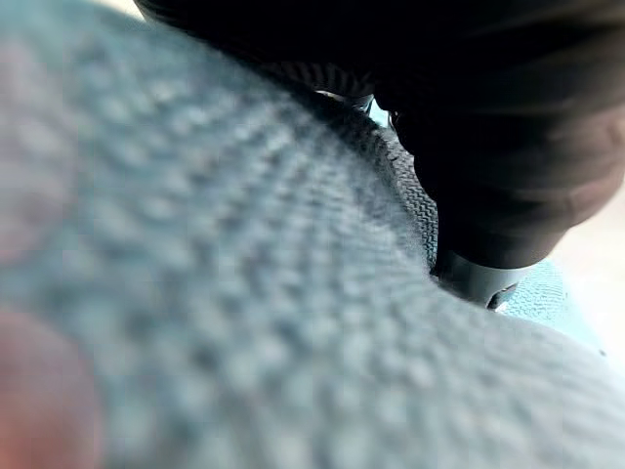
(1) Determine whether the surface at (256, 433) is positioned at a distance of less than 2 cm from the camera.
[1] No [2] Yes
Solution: 1
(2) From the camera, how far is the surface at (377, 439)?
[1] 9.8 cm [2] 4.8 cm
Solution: 2
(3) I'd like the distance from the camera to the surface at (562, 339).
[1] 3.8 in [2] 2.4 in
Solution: 2
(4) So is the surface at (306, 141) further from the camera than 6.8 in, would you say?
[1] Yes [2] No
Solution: 2
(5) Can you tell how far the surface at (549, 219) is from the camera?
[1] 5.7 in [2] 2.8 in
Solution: 2
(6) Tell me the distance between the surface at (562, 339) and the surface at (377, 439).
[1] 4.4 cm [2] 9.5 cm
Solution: 1
